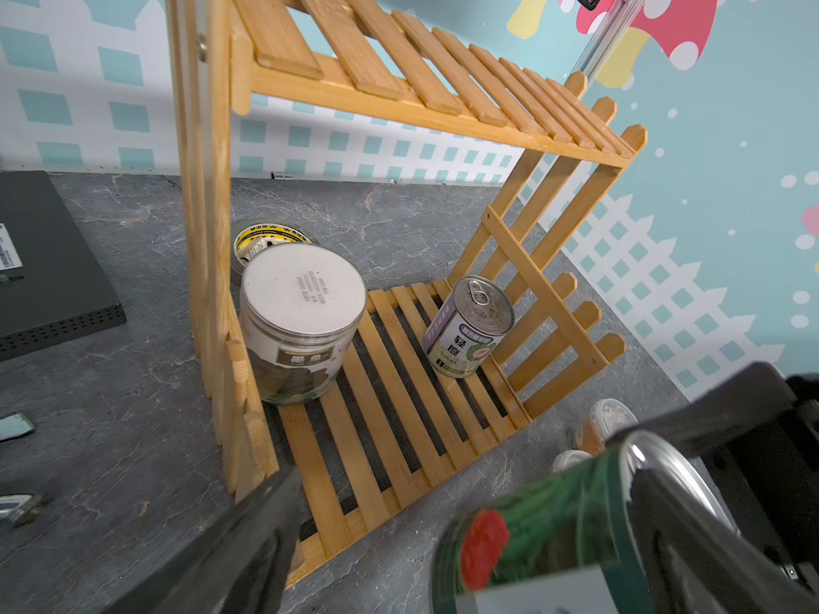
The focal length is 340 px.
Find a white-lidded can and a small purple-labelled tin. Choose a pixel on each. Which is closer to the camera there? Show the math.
White-lidded can: pixel (303, 297), depth ≈ 24.3 cm
Small purple-labelled tin: pixel (475, 324), depth ≈ 34.0 cm
Comparison: 24.3 < 34.0
Closer: white-lidded can
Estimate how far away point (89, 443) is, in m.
0.235
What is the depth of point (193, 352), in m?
0.299
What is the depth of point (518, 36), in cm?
59.3
